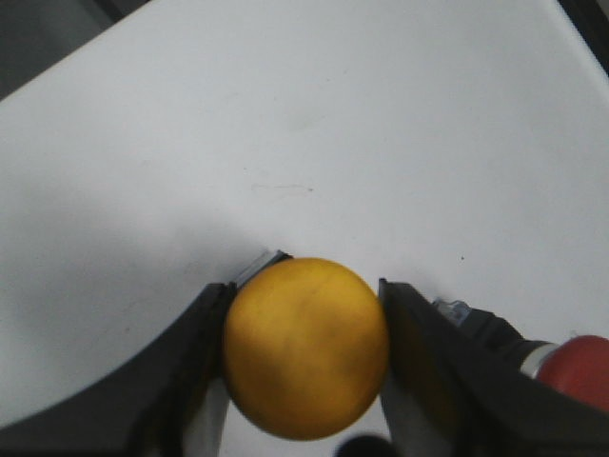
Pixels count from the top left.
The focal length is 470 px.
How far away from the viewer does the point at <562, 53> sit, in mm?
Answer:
239
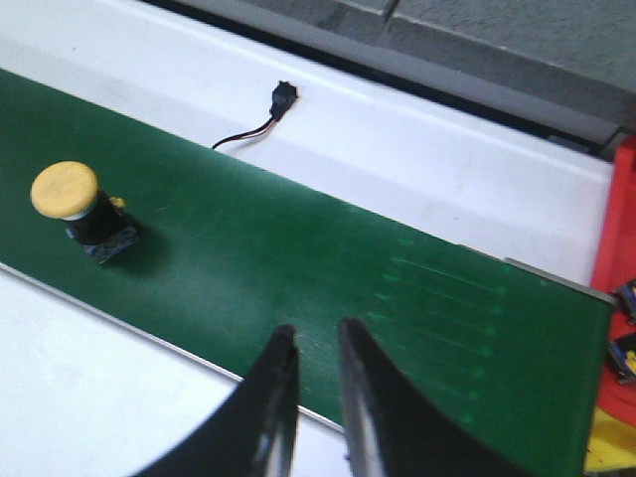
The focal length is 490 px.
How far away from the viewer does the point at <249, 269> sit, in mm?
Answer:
346
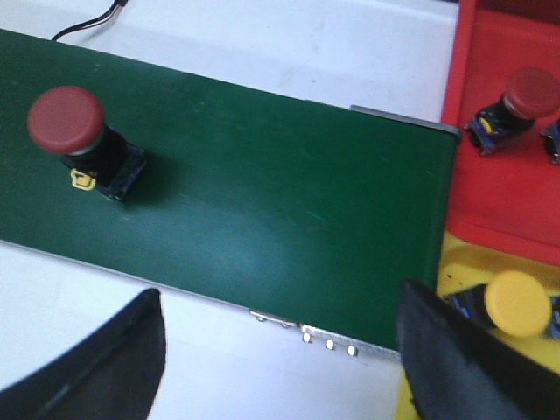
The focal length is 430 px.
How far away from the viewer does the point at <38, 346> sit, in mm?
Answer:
330
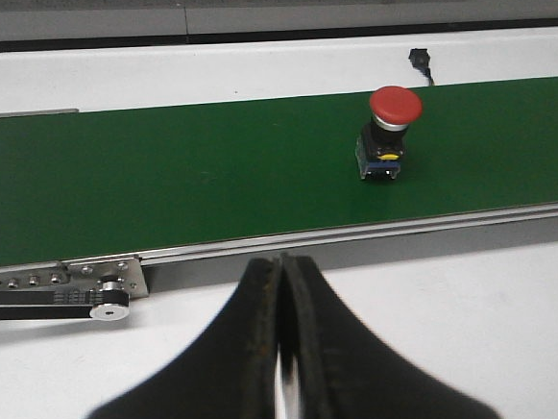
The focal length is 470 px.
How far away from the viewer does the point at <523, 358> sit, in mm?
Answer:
389
